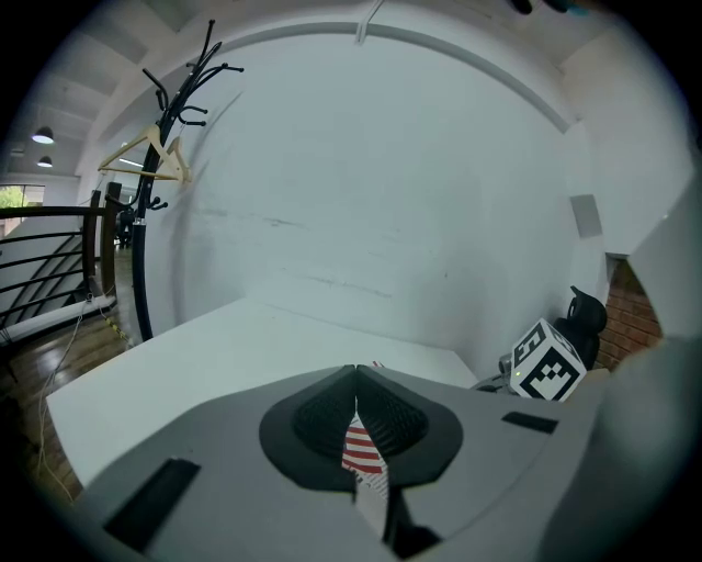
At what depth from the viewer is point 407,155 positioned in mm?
444

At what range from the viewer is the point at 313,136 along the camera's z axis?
1.438 feet

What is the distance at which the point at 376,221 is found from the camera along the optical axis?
481 millimetres

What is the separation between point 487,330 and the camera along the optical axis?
532 mm

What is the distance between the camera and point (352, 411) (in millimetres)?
95

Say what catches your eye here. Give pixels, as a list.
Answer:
- coat rack [166,154]

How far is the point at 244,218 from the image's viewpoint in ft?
1.605

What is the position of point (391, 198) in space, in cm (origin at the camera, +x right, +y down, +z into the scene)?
(11.3, -25.6, 46.8)

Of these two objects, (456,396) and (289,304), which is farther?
(289,304)

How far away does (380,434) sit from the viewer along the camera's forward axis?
0.251 feet

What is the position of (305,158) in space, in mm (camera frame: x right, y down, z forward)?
(-156, -398, 452)

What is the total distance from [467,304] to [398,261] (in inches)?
11.85

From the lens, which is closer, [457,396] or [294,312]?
[457,396]

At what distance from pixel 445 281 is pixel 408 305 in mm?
149

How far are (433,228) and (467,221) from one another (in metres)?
0.134

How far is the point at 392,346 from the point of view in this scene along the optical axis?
1.559 feet

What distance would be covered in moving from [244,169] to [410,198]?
583 millimetres

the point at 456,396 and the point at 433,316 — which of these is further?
the point at 433,316
